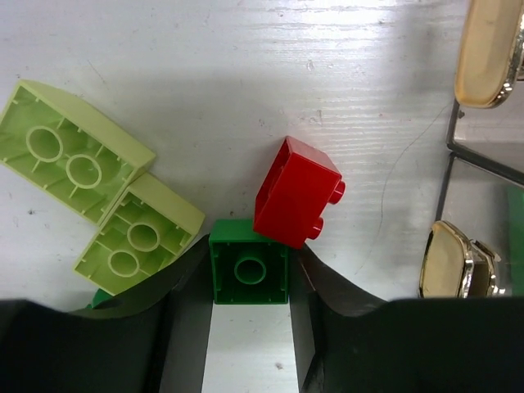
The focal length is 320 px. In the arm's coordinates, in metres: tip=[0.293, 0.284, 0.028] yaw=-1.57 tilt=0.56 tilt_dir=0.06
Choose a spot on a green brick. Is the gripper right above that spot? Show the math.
Green brick: pixel (250, 262)
Where the gripper would land: (252, 240)
Error right in the image ≈ 0.000 m
Error up in the image ≈ -0.002 m
Image right, in the arm's axes = (cos(yaw), sin(yaw)) = (cos(-1.57), sin(-1.57)) = (0.001, -1.000)
Image up, in the arm's axes = (-sin(yaw), cos(yaw)) = (1.000, 0.001)
Move = error right · image right + error up · image up = 0.000 · (0.001, -1.000) + (-0.002) · (1.000, 0.001) = (-0.002, 0.000) m
Target = tip + move = (0.293, 0.284) + (-0.002, 0.000) = (0.291, 0.284) m
Distance to move = √((-0.002)² + 0.000²) = 0.002 m
Lined up (within 0.02 m)? 0.002 < 0.02, so yes
